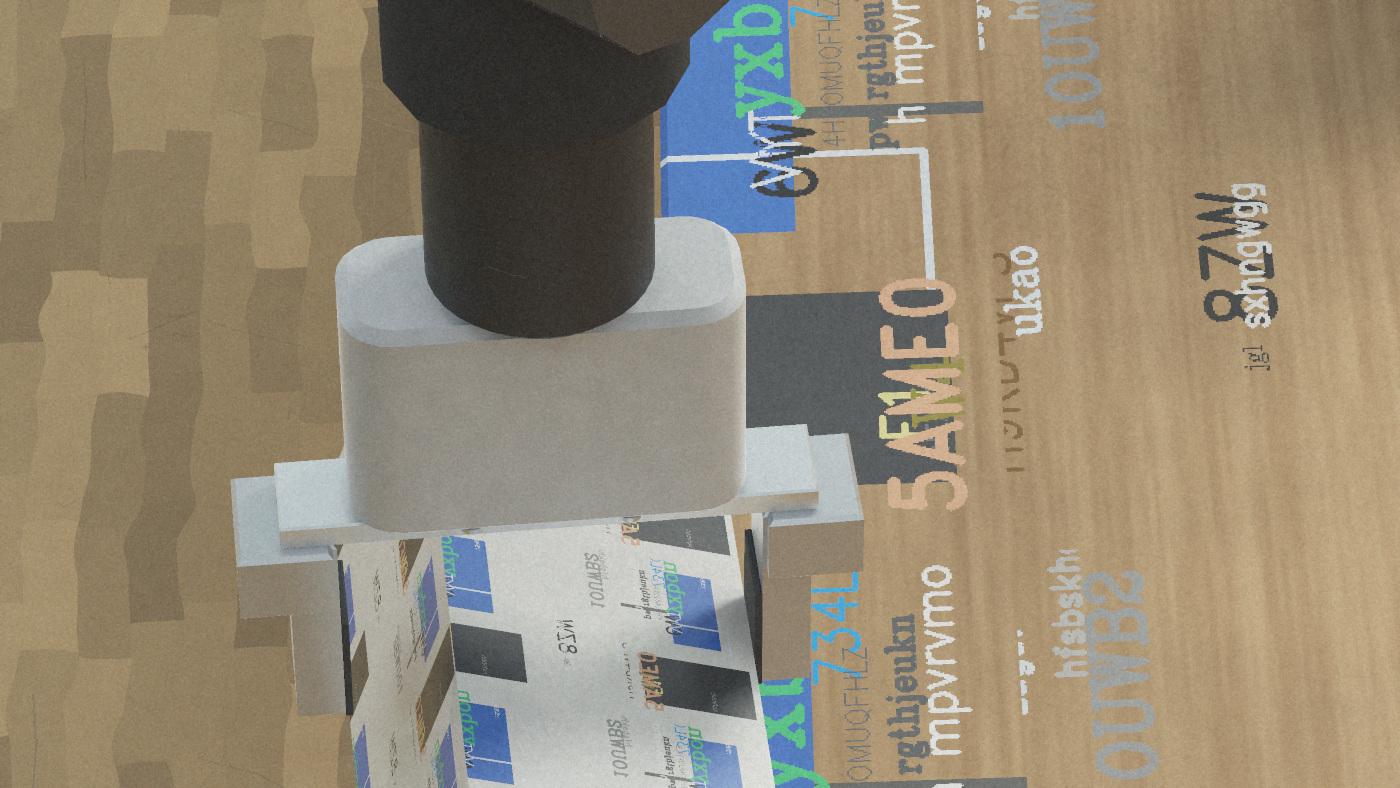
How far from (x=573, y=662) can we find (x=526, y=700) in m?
0.02

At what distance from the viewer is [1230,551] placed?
159.8 cm

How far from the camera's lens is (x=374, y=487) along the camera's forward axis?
4.436 ft

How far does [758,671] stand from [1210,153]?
34.0 centimetres

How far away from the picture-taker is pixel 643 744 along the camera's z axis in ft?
4.50

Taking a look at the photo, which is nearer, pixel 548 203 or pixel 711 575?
pixel 548 203

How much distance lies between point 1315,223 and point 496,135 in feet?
1.49

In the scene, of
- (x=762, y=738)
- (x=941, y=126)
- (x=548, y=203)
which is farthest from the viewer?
(x=941, y=126)

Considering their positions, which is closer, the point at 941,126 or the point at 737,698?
the point at 737,698

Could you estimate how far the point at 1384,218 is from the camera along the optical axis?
1.68 metres

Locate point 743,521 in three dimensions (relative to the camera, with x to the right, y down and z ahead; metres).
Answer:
(0.011, 0.032, 1.611)

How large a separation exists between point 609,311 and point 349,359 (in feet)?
0.19

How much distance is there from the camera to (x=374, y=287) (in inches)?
52.53

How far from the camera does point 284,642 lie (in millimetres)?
2460

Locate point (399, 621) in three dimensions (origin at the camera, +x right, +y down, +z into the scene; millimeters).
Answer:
(-67, 51, 1424)

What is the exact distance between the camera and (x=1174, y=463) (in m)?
1.62

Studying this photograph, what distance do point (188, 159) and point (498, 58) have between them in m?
1.40

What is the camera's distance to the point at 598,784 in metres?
1.36

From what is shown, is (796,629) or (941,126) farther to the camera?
(941,126)

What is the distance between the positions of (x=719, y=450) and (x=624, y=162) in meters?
0.09

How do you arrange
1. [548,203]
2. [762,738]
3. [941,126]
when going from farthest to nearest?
[941,126] > [762,738] > [548,203]

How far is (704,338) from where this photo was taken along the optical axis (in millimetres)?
1332

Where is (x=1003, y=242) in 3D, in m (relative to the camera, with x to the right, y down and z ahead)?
(0.080, -0.040, 1.678)
